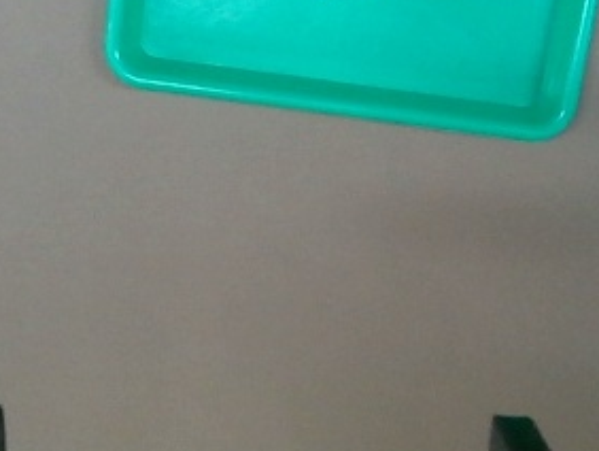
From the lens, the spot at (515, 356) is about 0.668 metres away.
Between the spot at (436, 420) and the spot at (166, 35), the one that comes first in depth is the spot at (166, 35).
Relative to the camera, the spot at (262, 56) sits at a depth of 0.599 metres.
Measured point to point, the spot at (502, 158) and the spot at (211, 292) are 0.247 metres apart.
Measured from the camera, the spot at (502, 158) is 0.618 metres away.
